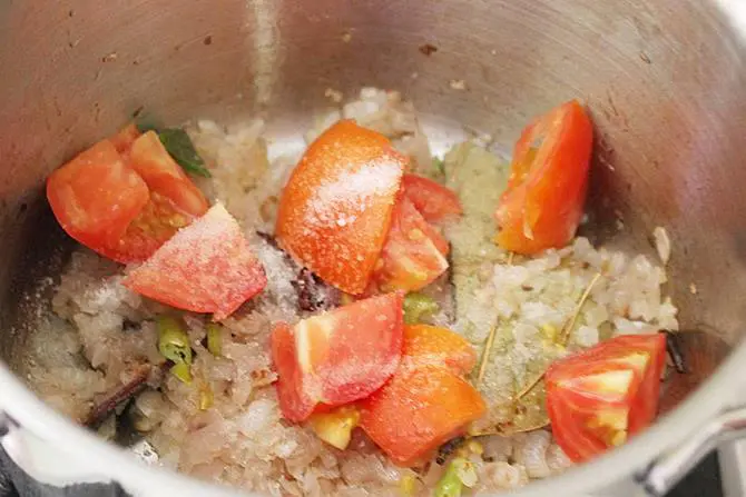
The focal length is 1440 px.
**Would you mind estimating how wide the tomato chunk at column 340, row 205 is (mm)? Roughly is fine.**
30 millimeters

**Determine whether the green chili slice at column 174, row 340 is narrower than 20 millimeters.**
Yes

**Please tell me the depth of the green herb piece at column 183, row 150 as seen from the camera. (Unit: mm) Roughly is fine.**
430 millimeters

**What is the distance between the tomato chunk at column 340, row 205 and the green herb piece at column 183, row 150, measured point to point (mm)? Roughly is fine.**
58 millimeters

